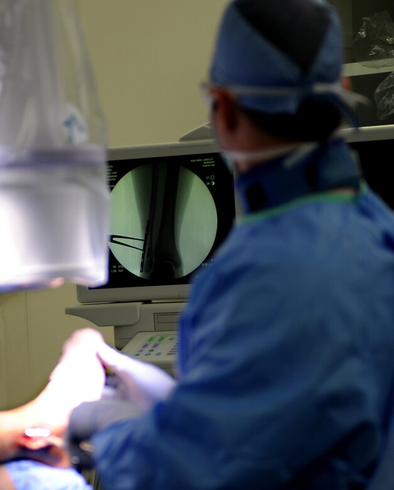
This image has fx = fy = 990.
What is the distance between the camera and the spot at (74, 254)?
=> 4.6 ft.
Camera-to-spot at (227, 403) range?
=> 4.2 ft.
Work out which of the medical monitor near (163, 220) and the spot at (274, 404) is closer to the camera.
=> The spot at (274, 404).
